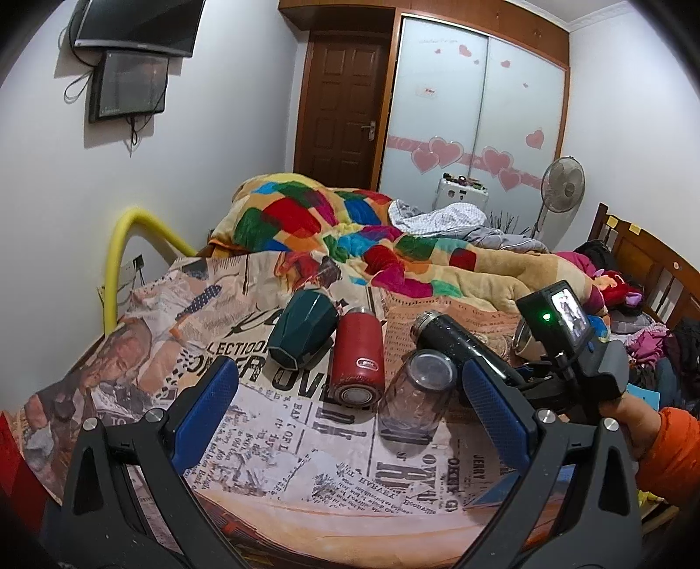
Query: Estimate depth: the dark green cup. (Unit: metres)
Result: Depth: 0.305 meters.
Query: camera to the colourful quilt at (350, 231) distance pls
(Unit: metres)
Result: Looks like 0.920 meters.
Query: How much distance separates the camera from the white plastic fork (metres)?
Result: This image doesn't seem to have a white plastic fork in it.
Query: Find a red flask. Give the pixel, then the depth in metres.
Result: (357, 363), 0.268 meters
